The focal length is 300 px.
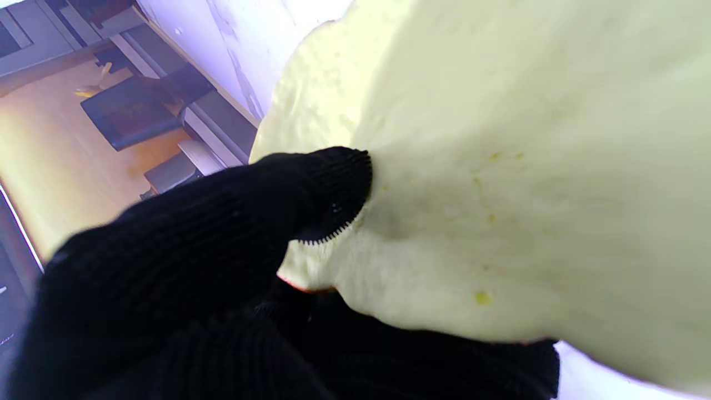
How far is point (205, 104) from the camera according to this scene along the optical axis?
70.6cm

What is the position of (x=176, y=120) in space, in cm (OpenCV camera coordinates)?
(-37.7, -19.6, 68.5)

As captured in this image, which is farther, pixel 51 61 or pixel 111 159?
pixel 51 61

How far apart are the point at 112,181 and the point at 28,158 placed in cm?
19.2

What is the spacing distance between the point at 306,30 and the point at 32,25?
962 millimetres

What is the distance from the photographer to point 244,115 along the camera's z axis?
69.1cm

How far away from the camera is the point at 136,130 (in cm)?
66.8

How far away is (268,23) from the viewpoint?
370mm

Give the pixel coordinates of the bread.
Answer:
(500, 167)

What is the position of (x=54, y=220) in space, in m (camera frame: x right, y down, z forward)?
(-0.551, 0.026, 0.571)

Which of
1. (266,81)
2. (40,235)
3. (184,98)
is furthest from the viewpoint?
(184,98)

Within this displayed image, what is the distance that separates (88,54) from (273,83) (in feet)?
2.107

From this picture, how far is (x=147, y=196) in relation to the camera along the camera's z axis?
1.980 feet

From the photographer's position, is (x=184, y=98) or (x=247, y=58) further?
(x=184, y=98)

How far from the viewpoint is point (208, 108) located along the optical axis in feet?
2.296

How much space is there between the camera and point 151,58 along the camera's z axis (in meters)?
0.767

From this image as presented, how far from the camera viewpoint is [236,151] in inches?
25.68

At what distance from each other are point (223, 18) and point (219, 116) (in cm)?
26.2
